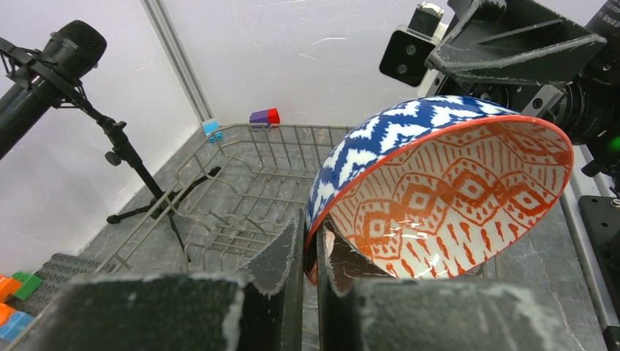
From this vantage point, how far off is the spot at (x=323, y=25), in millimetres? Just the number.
566
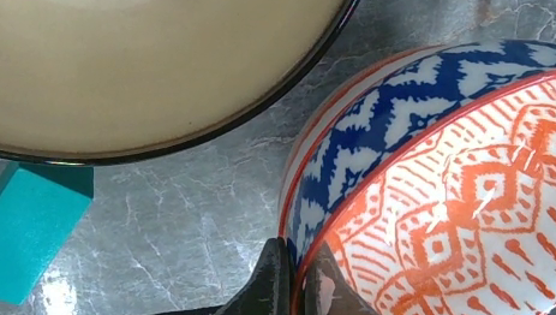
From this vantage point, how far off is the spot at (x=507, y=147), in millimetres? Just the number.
173
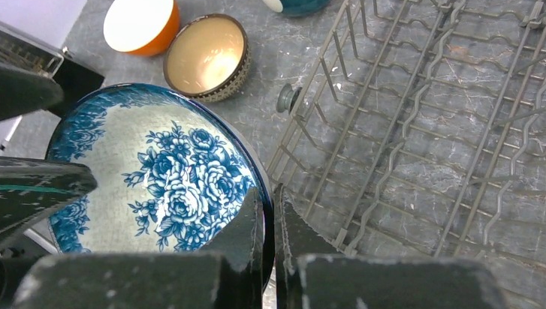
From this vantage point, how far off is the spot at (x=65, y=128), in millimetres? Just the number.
149
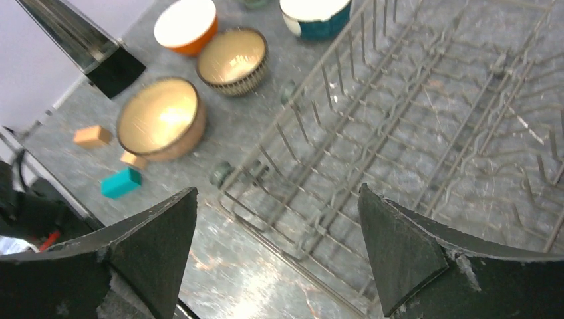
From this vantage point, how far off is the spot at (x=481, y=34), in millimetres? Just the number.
390
